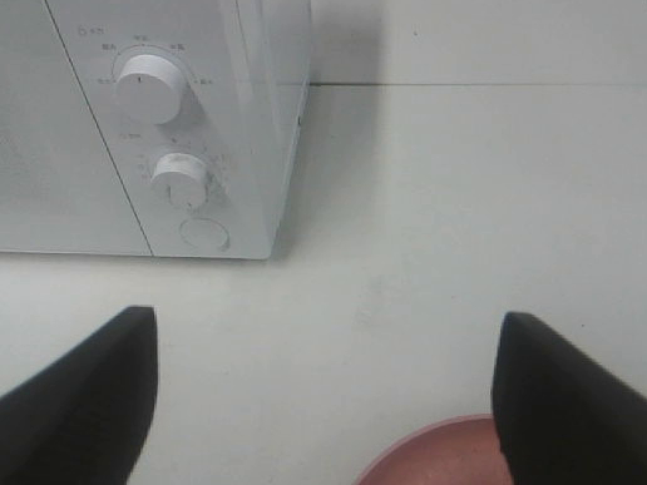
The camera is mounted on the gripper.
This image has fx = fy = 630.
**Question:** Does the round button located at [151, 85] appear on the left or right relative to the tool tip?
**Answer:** left

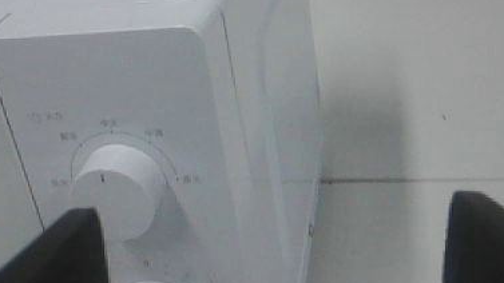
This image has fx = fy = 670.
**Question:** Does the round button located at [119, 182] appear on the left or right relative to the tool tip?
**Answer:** left

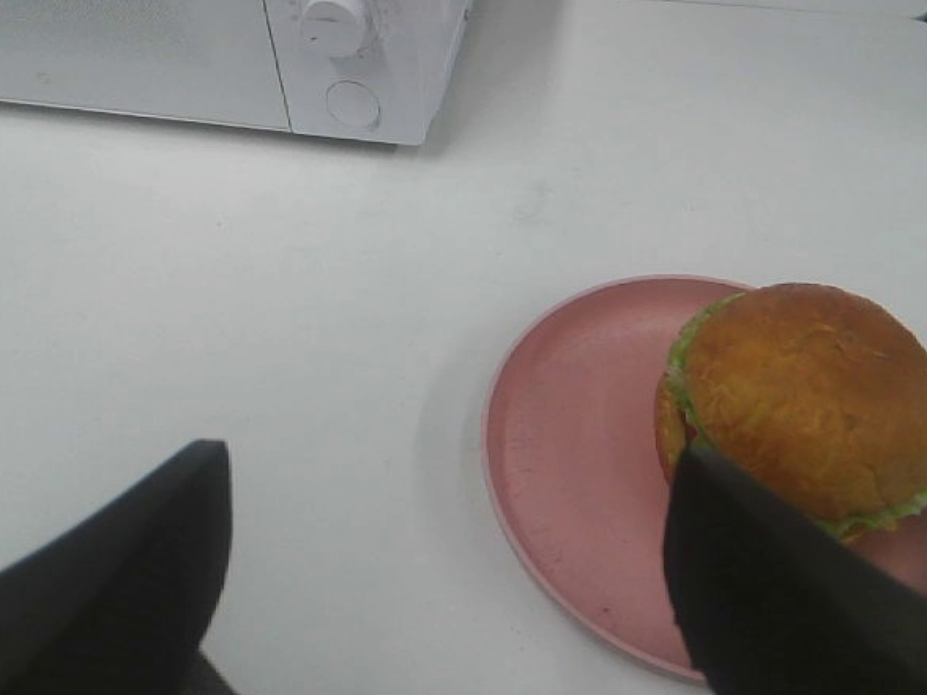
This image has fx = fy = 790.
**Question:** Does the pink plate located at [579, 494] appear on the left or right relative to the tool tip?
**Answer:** right

